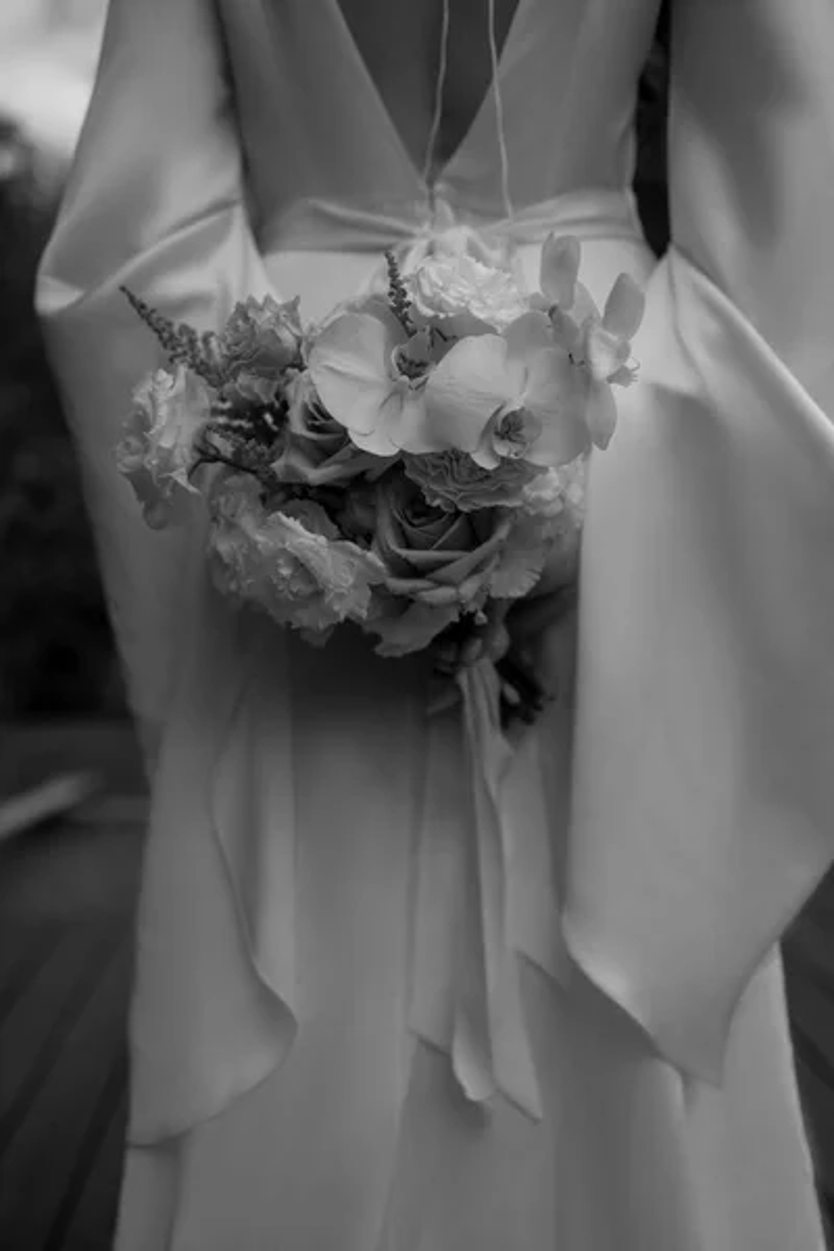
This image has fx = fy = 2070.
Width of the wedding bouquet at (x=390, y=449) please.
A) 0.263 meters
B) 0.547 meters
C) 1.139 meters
A
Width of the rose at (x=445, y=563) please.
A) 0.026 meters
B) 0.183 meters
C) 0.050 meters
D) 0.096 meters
D
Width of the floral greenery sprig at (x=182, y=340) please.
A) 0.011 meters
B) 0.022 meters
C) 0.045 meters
B
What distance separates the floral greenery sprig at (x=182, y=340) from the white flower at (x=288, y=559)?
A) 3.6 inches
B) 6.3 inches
B
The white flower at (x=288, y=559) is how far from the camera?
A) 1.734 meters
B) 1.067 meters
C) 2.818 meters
B
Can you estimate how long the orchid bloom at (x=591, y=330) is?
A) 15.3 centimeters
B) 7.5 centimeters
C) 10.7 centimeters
C
